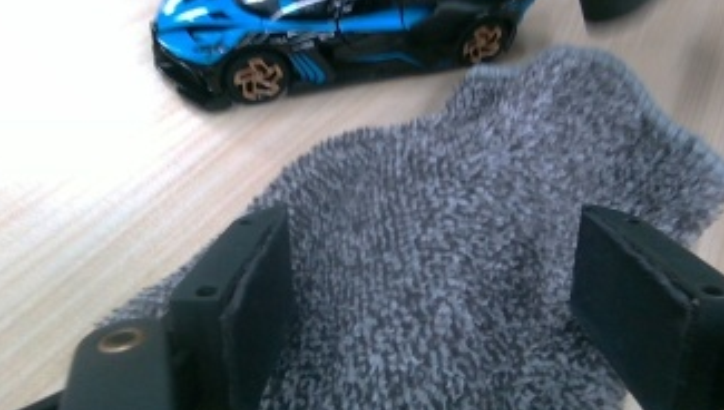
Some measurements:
At which pixel can you see the car, and how far away, in millimeters?
Answer:
<337, 10>, 173 mm
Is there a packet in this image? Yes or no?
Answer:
no
